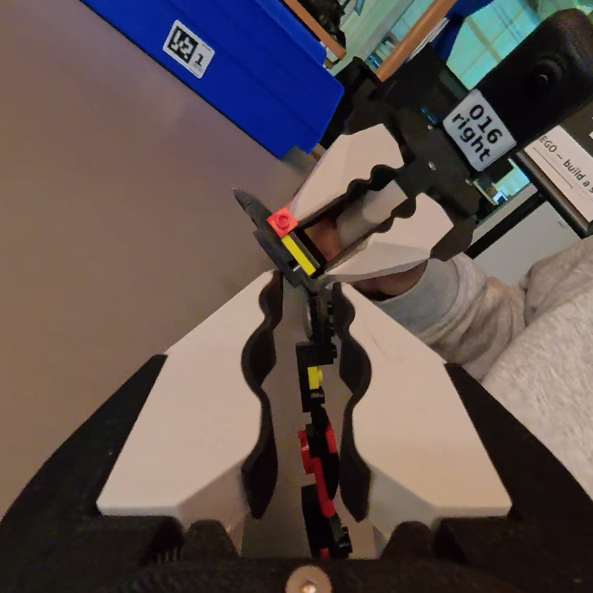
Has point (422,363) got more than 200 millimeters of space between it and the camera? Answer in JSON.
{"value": false}

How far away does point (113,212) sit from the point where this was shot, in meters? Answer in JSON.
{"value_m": 0.224}

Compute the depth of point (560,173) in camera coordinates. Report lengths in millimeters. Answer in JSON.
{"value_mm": 678}

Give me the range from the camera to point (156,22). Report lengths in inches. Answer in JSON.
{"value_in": 15.3}

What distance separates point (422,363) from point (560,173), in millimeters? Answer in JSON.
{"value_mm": 758}

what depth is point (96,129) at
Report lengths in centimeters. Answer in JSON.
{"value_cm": 26.6}

